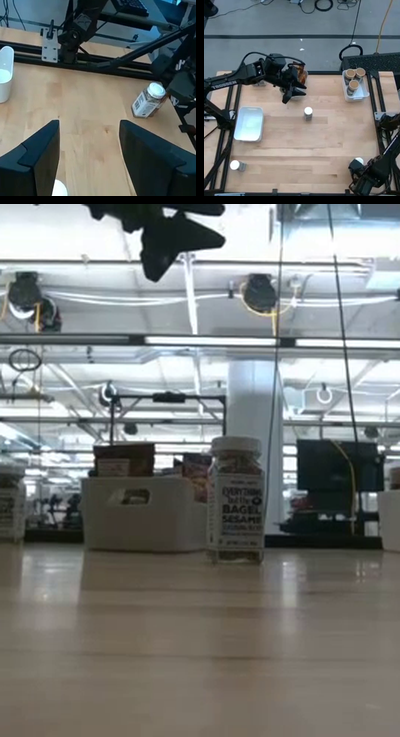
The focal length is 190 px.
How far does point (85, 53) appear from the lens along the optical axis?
2.201 feet

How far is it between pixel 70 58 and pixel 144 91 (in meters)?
0.241

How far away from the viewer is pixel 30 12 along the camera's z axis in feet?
7.493

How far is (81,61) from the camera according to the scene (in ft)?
2.082

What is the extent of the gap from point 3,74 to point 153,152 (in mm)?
505

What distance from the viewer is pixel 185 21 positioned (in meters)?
2.005

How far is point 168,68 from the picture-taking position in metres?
0.527

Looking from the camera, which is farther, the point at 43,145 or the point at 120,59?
the point at 120,59

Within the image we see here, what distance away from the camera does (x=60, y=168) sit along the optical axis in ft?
1.315

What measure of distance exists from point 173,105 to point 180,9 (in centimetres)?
187.4

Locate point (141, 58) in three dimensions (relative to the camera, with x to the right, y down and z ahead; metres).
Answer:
(0.169, -0.156, 0.793)

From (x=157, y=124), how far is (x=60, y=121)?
0.290 m

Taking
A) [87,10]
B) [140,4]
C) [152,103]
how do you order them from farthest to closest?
1. [140,4]
2. [152,103]
3. [87,10]

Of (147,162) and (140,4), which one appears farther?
(140,4)

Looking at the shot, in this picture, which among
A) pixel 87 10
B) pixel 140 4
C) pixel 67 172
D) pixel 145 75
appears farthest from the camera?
pixel 140 4

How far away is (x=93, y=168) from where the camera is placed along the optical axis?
1.402ft

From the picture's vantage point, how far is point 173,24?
2.035 m

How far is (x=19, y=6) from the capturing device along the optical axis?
2284 millimetres

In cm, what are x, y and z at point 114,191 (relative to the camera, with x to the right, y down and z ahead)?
(3.3, 19.9, 41.1)

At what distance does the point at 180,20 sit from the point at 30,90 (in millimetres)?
1956

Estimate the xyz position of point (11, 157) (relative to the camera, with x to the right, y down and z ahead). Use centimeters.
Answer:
(-2.9, 2.0, 6.2)

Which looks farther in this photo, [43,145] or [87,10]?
[87,10]

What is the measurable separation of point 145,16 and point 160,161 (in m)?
0.933
